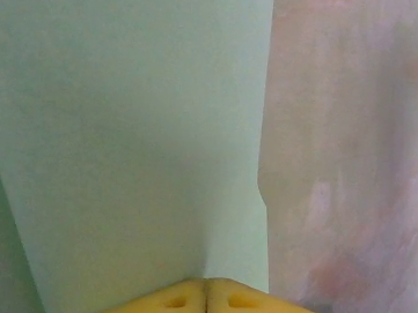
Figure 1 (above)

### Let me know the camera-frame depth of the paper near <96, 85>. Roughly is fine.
7 cm

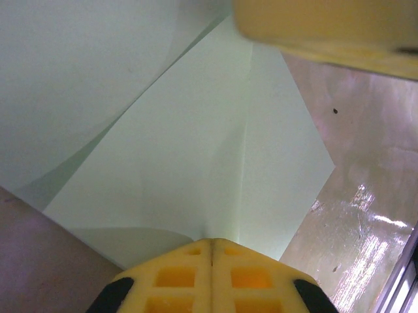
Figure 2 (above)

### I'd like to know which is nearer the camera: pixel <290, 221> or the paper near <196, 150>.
the paper near <196, 150>

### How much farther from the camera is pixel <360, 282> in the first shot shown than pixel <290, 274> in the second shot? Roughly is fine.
11 cm

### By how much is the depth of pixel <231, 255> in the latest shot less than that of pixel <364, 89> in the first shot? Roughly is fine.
6 cm

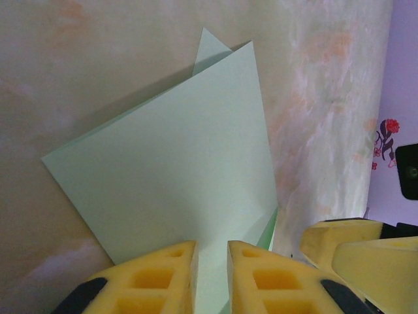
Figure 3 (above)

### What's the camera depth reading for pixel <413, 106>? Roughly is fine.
50 cm

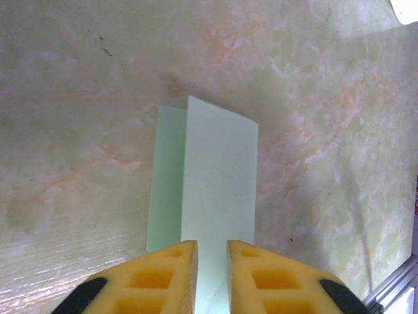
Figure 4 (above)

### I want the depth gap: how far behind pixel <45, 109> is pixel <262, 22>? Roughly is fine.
9 cm

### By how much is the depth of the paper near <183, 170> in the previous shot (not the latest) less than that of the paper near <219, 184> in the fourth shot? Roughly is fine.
11 cm

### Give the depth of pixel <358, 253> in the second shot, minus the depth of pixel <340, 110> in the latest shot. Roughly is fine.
-15 cm

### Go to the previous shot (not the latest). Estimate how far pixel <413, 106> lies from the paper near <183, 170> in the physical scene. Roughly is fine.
58 cm

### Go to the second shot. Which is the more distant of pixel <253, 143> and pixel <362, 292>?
pixel <362, 292>

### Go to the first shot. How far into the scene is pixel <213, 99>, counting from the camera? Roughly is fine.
9 cm

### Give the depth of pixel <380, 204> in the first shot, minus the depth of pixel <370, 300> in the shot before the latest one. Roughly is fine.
5 cm

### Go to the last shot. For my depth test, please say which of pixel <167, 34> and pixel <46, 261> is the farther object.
pixel <167, 34>

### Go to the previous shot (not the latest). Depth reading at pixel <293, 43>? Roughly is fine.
15 cm

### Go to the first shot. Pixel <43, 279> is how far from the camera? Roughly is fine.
7 cm

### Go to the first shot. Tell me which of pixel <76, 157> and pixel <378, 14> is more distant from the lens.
pixel <378, 14>

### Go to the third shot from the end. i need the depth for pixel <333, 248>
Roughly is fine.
15 cm

